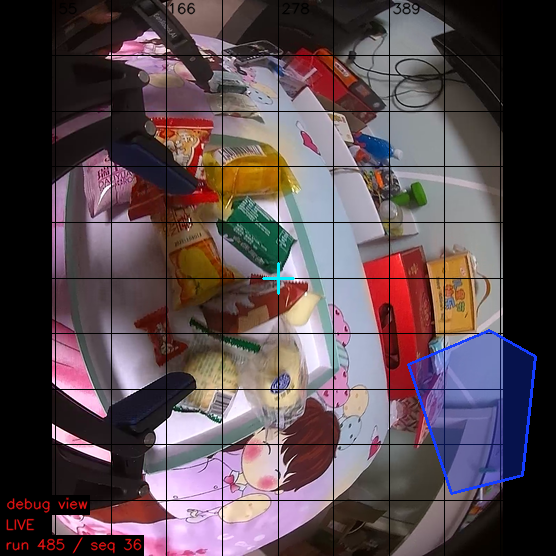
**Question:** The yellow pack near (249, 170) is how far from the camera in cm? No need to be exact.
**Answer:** The camera sees the yellow pack near (249, 170) at a depth of 19 cm.

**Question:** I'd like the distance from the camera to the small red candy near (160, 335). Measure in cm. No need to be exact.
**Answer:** Along the camera's viewing axis, the small red candy near (160, 335) is 15 cm out.

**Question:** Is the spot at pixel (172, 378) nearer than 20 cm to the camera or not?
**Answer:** Yes

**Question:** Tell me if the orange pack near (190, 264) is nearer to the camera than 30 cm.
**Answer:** Yes

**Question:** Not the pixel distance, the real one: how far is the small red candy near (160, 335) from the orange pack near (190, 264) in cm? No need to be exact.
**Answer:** From the small red candy near (160, 335) to the orange pack near (190, 264) it is 6 cm.

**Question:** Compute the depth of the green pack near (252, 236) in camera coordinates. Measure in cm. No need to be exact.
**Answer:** Seen from the camera, the green pack near (252, 236) lies at a depth of 20 cm.

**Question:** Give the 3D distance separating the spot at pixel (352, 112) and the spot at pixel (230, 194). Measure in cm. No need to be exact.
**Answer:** The Euclidean distance from the spot at pixel (352, 112) to the spot at pixel (230, 194) measures 63 cm.

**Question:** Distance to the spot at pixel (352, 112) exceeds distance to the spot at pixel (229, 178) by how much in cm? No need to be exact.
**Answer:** The additional distance from the camera to the spot at pixel (352, 112), beyond the spot at pixel (229, 178), is 29 cm.

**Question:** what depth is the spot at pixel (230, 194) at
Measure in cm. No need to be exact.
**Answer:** The spot at pixel (230, 194) has a depth from the camera of 19 cm.

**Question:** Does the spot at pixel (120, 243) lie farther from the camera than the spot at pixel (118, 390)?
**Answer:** Yes

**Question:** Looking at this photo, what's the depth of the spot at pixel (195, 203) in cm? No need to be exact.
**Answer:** Along the camera's viewing axis, the spot at pixel (195, 203) is 15 cm out.

